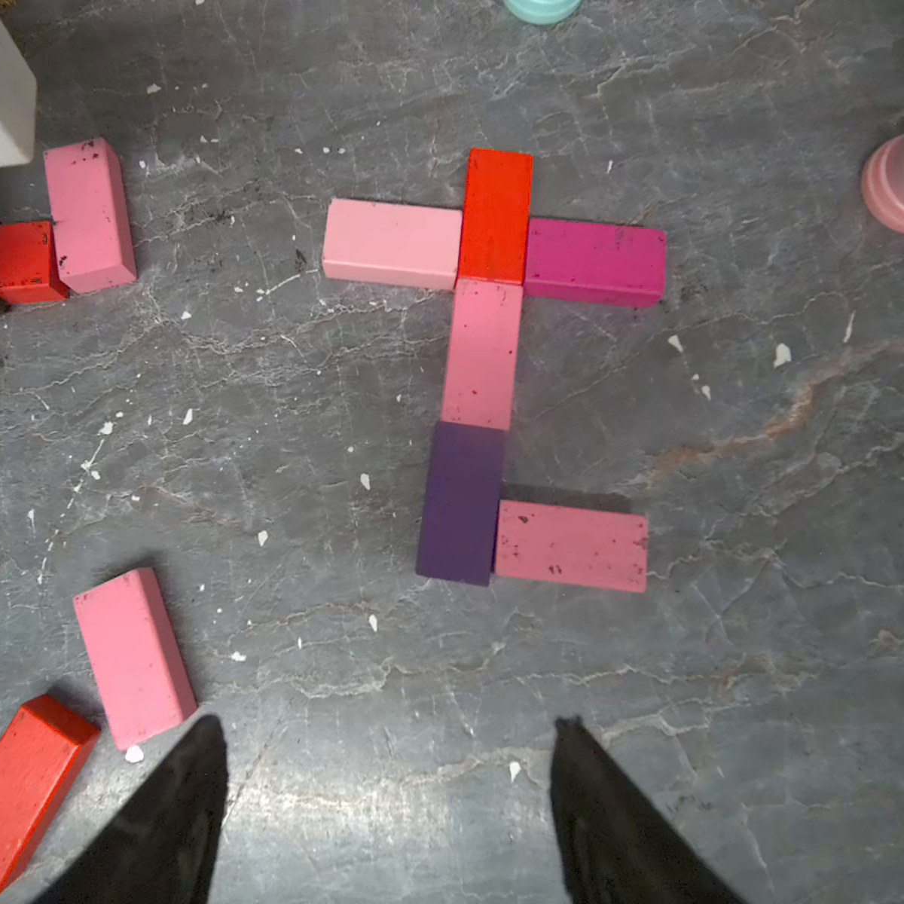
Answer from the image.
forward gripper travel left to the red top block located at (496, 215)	182 mm
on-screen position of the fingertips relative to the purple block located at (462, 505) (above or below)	below
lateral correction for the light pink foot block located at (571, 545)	right
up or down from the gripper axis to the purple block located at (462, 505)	down
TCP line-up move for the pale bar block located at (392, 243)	3 mm left / 65 mm up
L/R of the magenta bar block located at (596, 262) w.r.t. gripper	right
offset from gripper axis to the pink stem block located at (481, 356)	34 mm right / 26 mm up
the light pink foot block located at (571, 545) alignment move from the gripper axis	70 mm right / 35 mm down
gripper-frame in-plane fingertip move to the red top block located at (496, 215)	42 mm right / 76 mm up
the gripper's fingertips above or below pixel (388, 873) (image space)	above
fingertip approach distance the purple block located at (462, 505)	115 mm
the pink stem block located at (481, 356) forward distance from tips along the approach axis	148 mm
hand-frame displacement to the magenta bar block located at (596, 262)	86 mm right / 59 mm up / 170 mm forward
